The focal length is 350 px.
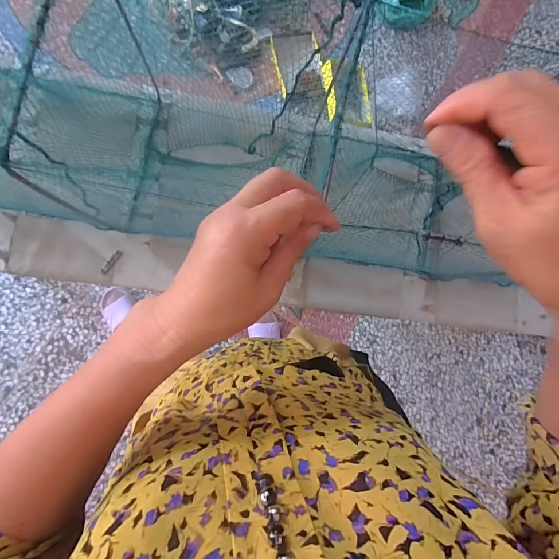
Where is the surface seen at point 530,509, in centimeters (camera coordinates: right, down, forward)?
(17.6, 16.0, 24.5)

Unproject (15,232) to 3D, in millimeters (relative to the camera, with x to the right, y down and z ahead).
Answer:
(-355, -66, 499)

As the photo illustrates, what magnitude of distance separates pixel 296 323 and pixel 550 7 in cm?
161.8

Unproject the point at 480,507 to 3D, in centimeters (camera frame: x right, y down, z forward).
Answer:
(11.6, 13.1, 20.4)

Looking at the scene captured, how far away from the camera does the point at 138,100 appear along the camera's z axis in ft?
1.692

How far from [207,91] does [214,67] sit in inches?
3.27

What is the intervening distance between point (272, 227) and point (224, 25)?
128.8 cm

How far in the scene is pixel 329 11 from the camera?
118.3 centimetres

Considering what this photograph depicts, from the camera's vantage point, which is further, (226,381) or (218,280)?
(226,381)

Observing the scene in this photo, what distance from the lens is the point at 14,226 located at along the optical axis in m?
0.501

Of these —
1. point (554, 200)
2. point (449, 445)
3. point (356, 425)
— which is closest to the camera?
point (554, 200)

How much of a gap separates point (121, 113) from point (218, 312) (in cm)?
44.8

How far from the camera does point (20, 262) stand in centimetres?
50.1

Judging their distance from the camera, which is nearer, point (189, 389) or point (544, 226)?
point (544, 226)

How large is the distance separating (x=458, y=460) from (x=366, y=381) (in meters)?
1.104

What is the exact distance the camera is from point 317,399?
0.953 feet

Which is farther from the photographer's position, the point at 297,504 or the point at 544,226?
the point at 297,504

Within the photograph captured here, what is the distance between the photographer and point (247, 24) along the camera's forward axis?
1.164 meters

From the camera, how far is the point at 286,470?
8.82 inches

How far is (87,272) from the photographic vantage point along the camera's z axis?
505 millimetres

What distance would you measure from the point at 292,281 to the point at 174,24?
114.5 cm

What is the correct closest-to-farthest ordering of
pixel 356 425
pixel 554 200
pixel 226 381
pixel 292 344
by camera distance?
pixel 554 200 < pixel 356 425 < pixel 226 381 < pixel 292 344

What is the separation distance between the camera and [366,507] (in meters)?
0.201
